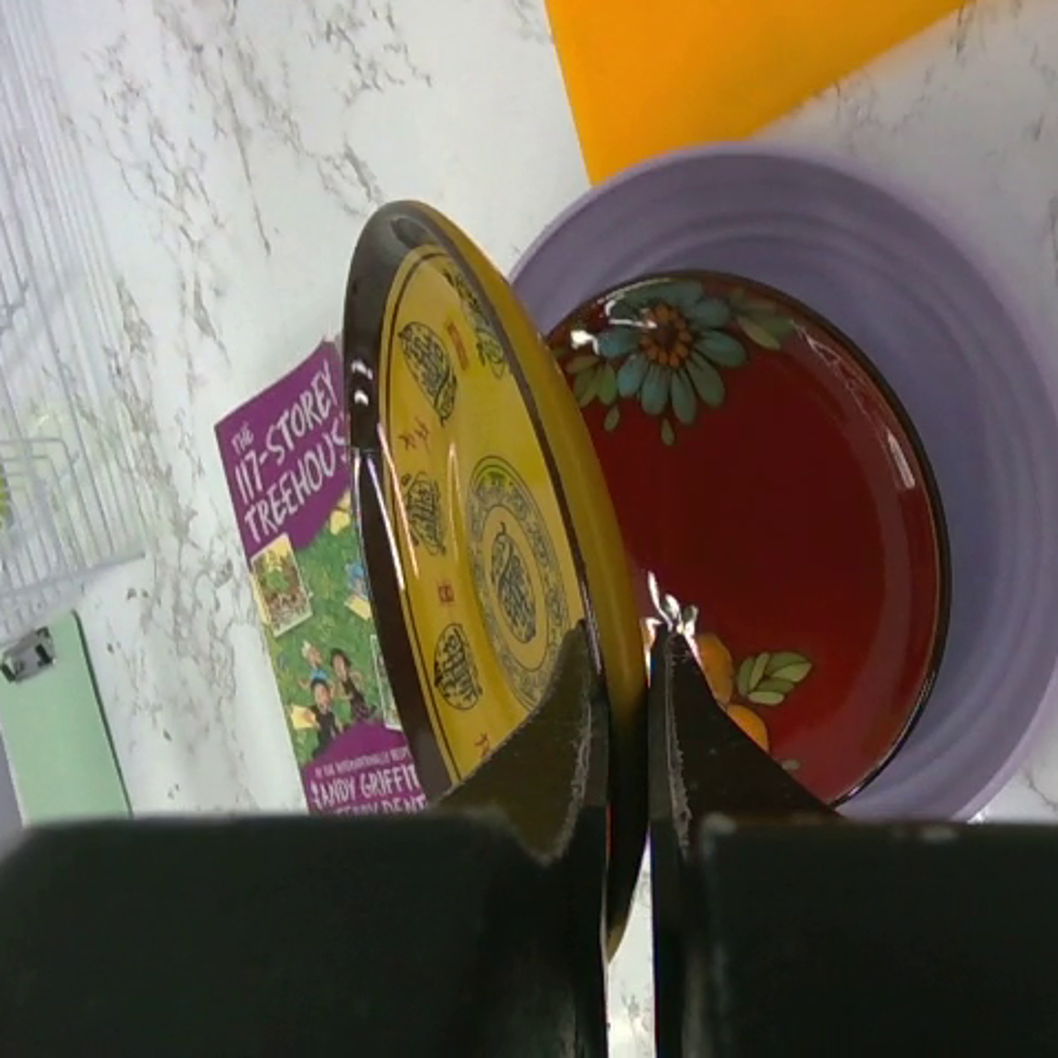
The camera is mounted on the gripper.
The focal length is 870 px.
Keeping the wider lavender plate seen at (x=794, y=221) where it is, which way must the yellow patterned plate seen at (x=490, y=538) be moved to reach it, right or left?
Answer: right
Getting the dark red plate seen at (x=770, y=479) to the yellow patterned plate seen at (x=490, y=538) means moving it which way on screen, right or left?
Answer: left
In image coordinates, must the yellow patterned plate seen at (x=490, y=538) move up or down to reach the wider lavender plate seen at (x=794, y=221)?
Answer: up
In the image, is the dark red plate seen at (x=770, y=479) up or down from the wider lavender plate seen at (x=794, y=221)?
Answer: down
